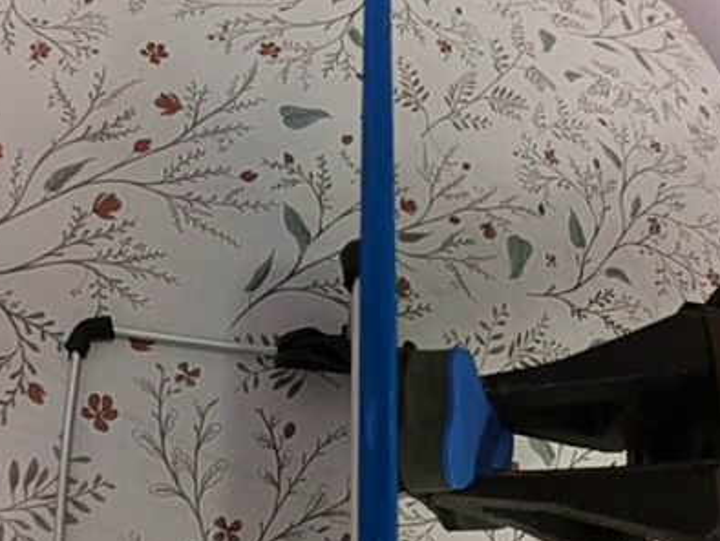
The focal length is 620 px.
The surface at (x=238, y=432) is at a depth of 28.3 cm.
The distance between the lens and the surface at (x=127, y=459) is 25.9 cm.
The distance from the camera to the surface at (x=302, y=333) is 31.0 cm.
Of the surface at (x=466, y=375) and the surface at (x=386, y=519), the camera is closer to the surface at (x=386, y=519).
